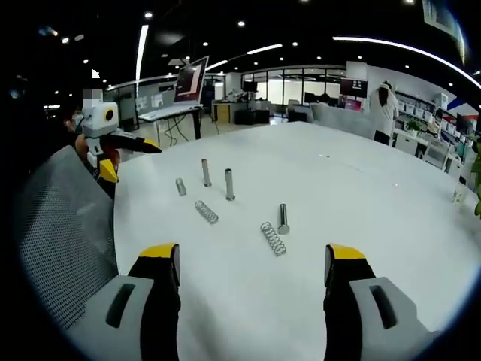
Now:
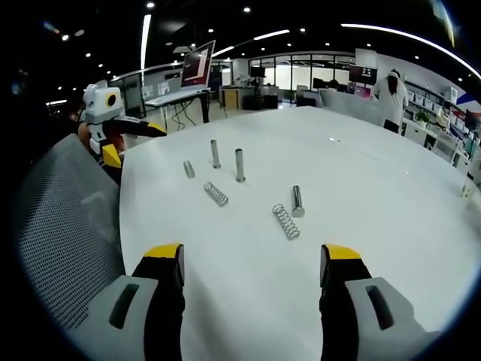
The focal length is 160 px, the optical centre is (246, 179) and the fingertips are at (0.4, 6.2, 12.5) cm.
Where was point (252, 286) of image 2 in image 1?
[242, 300]
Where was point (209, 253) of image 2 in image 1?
[200, 269]
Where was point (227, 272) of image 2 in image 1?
[217, 287]
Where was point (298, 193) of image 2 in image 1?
[285, 211]
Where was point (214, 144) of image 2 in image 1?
[205, 163]
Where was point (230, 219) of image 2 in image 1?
[220, 236]
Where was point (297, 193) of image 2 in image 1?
[284, 211]
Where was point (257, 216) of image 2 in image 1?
[246, 234]
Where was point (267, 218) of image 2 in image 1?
[256, 236]
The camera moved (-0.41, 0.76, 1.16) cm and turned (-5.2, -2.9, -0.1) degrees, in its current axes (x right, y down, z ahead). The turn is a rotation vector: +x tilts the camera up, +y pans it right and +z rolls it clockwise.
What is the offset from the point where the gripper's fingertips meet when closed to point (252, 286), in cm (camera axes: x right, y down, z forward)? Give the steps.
In image 1: (242, 300)
Lens distortion: too large to triangulate
Estimated depth ≈ 13.3 cm
Right of the camera ≈ 0.6 cm
Down from the camera ≈ 10.7 cm
From the fingertips = (right, down, depth) - fingertips = (0.6, 10.7, 13.3) - (0.4, 6.2, 12.5) = (0.2, 4.5, 0.8) cm
Would the fingertips close on that exact spot? no
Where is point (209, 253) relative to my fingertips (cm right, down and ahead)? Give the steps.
In image 1: (200, 269)
Lens distortion: too large to triangulate
Estimated depth ≈ 16.8 cm
Right of the camera ≈ -4.3 cm
Down from the camera ≈ 8.7 cm
From the fingertips = (right, down, depth) - fingertips = (-4.3, 8.7, 16.8) - (0.4, 6.2, 12.5) = (-4.7, 2.5, 4.3) cm
Would the fingertips close on that exact spot? no
